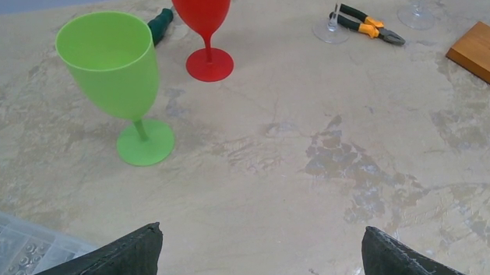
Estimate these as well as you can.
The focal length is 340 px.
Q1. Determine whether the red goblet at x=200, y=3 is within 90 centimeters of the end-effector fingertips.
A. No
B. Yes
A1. B

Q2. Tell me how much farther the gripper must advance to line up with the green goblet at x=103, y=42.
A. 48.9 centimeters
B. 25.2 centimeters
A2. B

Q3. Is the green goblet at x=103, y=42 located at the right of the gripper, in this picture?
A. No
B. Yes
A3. A

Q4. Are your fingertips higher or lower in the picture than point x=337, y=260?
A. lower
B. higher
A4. B

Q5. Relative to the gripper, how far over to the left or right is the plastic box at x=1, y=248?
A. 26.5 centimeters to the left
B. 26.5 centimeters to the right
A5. A

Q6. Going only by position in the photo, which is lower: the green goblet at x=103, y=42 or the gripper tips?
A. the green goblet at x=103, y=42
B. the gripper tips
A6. B

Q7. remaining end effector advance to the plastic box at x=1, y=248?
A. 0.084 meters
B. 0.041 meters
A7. A

